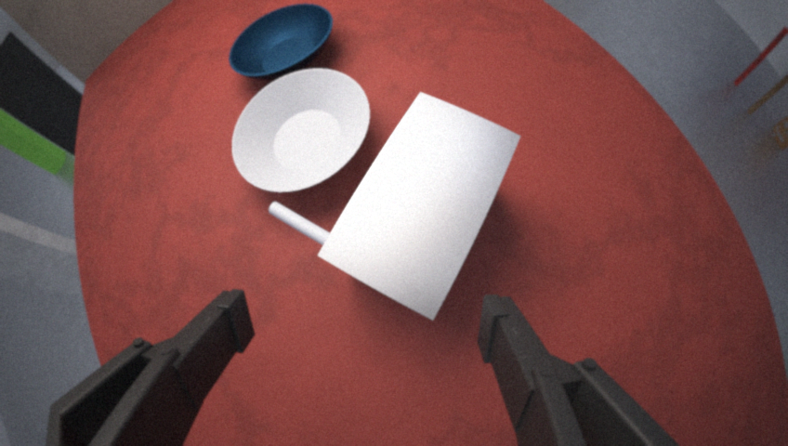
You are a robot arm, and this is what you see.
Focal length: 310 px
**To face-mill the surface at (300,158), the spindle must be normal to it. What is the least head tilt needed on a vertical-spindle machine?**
0 deg

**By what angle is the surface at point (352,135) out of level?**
42 deg

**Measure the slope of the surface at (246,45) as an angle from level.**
58 deg

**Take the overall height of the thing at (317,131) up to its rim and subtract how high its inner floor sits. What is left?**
3 centimeters

